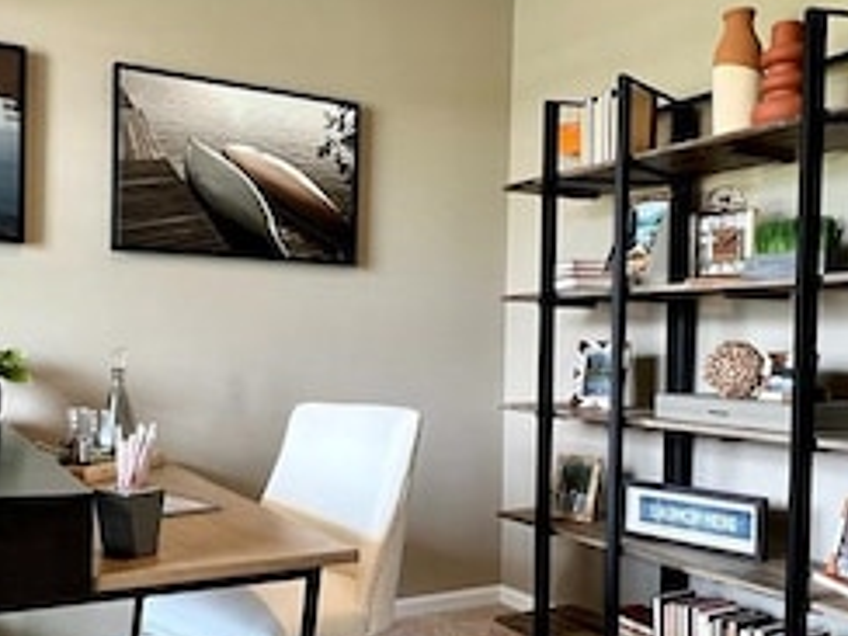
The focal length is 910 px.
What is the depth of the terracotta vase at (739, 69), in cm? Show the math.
Edge pixels: (738, 6), (734, 132)
Physical size ≈ 34.5 cm
Apparent size = √((738 − 734)² + (132 − 6)²) = 126 px
Distance from the camera = focal length × physical size ÷ apparent size = 910 × 34.5 ÷ 126 = 249.2 cm
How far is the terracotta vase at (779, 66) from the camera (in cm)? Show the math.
Edge pixels: (789, 18), (776, 123)
Physical size ≈ 27.5 cm
Apparent size = √((789 − 776)² + (123 − 18)²) = 106 px
Distance from the camera = focal length × physical size ÷ apparent size = 910 × 27.5 ÷ 106 = 236.1 cm
